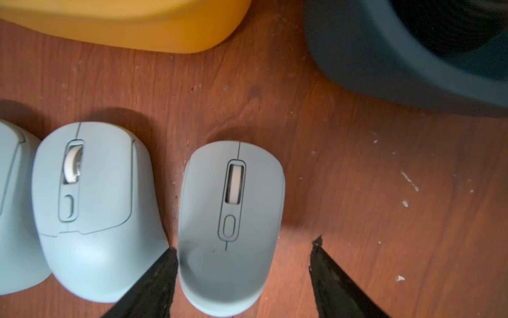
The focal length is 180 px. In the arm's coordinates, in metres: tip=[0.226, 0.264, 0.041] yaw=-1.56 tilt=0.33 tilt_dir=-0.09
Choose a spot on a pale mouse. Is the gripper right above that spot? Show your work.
Pale mouse: pixel (233, 187)
Where the gripper would land: (249, 259)
Gap right in the image ~ -0.009 m
Gap up in the image ~ 0.036 m
Image right, in the arm's axes = (cos(yaw), sin(yaw)) = (cos(-1.56), sin(-1.56)) = (0.011, -1.000)
Image up, in the arm's axes = (-sin(yaw), cos(yaw)) = (1.000, 0.011)
Move = gap right * image right + gap up * image up = -0.009 * (0.011, -1.000) + 0.036 * (1.000, 0.011) = (0.036, 0.009) m
New position = tip + move = (0.226, 0.264) + (0.036, 0.009) = (0.262, 0.273) m
Length of the move = sqrt(0.036**2 + 0.009**2) = 0.037 m
Lined up (within 0.02 m)? 0.037 >= 0.02, so no
